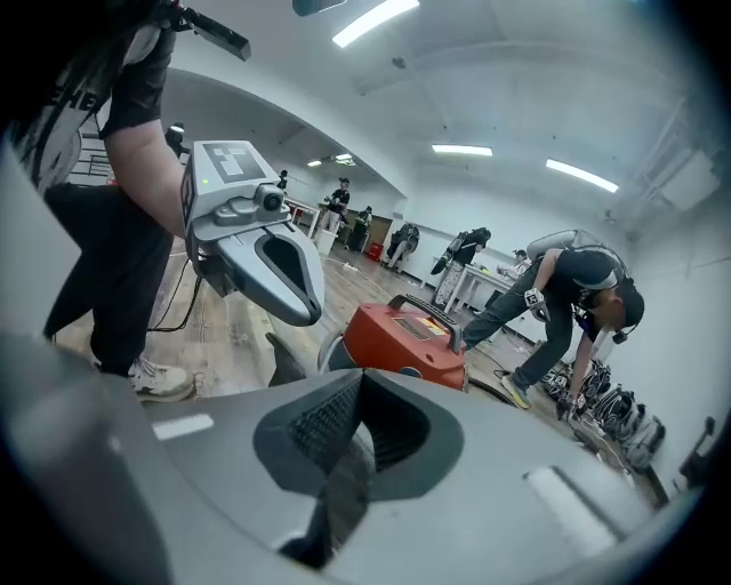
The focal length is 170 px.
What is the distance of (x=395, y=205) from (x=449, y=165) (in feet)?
6.076

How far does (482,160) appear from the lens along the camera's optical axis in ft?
9.237

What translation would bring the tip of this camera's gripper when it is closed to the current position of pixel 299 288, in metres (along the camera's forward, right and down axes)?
(0.056, -0.058, -0.052)

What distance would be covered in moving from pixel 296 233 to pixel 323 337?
0.762 metres

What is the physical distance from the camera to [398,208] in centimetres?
477.6

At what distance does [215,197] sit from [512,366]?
222.4 centimetres

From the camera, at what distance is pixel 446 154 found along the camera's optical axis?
10.758 feet

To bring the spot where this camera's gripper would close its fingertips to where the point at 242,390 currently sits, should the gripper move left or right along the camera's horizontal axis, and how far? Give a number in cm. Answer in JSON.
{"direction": "left", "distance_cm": 37.8}

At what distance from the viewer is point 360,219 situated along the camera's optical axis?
4.911 m

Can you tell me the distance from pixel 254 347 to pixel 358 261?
317.5 centimetres

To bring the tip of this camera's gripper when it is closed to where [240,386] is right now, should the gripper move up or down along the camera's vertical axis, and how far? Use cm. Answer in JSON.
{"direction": "down", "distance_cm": 26.3}

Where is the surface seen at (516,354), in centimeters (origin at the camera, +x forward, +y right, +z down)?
(173.4, 194.2, 87.3)

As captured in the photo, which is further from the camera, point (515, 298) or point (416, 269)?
point (416, 269)

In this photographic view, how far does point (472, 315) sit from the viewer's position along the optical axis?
294.2cm

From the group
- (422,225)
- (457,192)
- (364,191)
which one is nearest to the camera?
(457,192)

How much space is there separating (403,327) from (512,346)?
280.4 centimetres

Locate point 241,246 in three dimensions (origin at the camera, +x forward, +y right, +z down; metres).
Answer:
(0.130, -0.108, -0.036)

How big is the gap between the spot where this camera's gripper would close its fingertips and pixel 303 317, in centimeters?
6.0

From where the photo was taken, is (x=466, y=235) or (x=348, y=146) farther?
(x=348, y=146)

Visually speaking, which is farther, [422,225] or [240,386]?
[422,225]

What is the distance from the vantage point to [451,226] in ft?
12.559

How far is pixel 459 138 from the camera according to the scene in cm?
256.9

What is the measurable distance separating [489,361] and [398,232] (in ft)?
12.244

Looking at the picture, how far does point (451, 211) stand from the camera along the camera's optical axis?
3.812 metres

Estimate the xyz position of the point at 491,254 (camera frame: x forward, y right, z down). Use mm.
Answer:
(3255, 2726, -715)

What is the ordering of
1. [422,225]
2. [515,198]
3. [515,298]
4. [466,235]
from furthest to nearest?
[422,225] > [515,198] > [466,235] > [515,298]

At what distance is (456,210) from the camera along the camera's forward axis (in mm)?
3734
